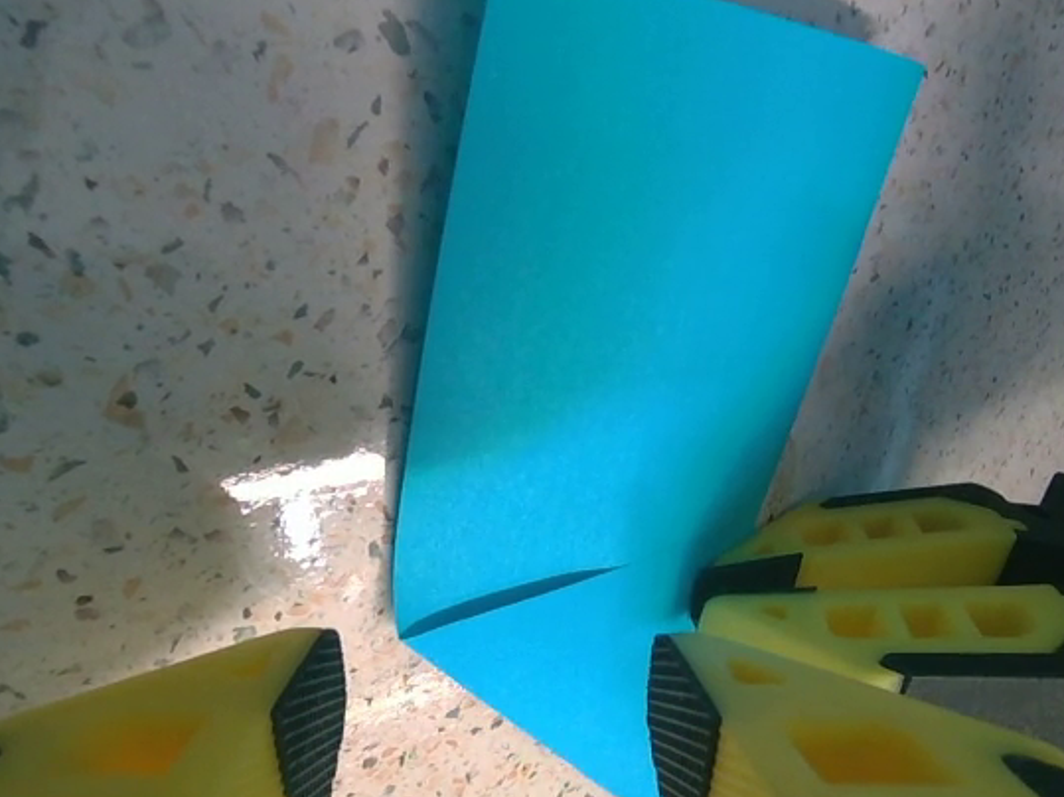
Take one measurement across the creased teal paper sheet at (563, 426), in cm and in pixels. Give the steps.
Physical size ≈ 11.7 cm
Endpoints: (470, 689), (714, 1)
Apparent size = √((714 − 470)² + (689 − 1)²) = 730 px
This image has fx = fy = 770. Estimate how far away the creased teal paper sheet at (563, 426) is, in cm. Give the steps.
Distance = focal length × physical size ÷ apparent size = 770 × 11.7 ÷ 730 = 12.3 cm
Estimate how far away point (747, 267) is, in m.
0.136
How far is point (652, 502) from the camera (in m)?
0.145
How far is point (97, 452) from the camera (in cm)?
8.4
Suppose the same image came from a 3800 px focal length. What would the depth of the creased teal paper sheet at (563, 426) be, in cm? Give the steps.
Distance = focal length × physical size ÷ apparent size = 3800 × 11.7 ÷ 730 = 60.9 cm
